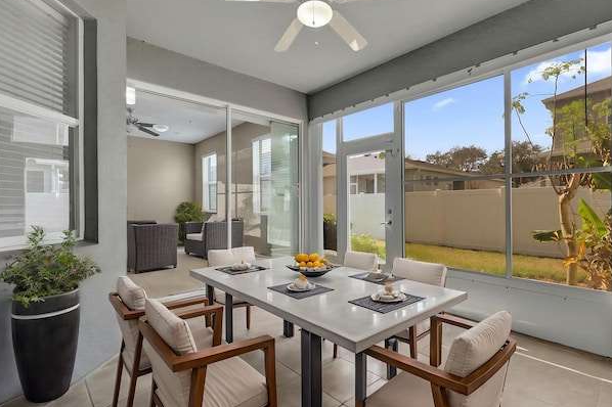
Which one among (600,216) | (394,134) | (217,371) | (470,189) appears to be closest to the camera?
(217,371)

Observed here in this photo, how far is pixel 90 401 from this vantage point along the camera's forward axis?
6.43 ft

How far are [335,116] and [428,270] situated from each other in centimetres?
312

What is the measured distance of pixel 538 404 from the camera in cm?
190

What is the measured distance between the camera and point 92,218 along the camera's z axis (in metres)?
2.46

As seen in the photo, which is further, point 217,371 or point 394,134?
point 394,134

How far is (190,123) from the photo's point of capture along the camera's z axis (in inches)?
260

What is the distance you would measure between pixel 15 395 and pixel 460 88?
4644 mm

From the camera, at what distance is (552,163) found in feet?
9.28

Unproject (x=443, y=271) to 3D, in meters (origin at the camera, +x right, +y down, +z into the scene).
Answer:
(0.97, 0.48, 2.16)

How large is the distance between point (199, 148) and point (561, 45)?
312 inches

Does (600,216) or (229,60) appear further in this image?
(229,60)

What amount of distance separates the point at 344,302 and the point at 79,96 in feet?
8.43

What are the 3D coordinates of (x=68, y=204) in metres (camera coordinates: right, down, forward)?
(-1.87, 0.00, 2.43)

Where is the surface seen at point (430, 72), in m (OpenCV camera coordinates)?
(1.42, -1.50, 3.50)

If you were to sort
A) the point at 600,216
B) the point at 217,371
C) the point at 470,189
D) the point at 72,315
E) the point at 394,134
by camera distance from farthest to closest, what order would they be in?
1. the point at 394,134
2. the point at 470,189
3. the point at 600,216
4. the point at 72,315
5. the point at 217,371

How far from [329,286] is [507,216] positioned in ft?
7.21

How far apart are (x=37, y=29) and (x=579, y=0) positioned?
417cm

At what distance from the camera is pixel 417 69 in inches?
143

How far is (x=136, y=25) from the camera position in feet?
10.3

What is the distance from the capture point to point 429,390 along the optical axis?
1.31 metres

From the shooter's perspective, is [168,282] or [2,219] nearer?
[2,219]

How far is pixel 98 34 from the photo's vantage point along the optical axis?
244 centimetres
